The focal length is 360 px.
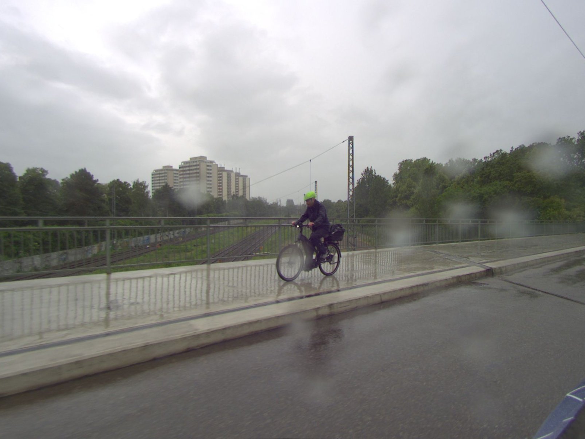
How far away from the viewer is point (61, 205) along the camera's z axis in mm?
74286

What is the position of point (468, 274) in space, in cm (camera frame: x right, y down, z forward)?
(428, 128, 889)

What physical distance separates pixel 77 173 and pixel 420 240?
78.3m

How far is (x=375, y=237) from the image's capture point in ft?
46.2

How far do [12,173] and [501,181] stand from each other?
272 ft

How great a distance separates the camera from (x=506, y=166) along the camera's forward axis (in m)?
50.9

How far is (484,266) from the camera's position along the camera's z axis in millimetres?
9558

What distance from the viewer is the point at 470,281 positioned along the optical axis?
8455 millimetres

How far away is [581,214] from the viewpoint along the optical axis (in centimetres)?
3899

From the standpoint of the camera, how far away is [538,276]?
30.6ft

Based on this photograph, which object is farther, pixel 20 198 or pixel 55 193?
pixel 55 193

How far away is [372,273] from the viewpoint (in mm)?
8380

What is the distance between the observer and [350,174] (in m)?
29.0

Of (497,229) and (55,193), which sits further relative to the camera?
(55,193)

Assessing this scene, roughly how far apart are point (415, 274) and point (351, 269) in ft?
4.91

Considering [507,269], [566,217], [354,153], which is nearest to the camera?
[507,269]

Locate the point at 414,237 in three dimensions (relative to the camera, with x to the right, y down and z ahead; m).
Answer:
(5.28, 0.74, 15.87)

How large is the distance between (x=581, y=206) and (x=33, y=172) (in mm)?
91129

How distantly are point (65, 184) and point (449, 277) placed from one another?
82059mm

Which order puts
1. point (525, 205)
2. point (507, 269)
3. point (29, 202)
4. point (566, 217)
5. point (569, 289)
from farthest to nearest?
point (29, 202) → point (525, 205) → point (566, 217) → point (507, 269) → point (569, 289)

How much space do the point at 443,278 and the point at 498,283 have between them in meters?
1.44

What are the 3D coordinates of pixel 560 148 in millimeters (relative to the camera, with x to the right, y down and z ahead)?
(54310, -13770, 74169)

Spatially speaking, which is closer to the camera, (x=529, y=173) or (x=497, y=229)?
(x=497, y=229)
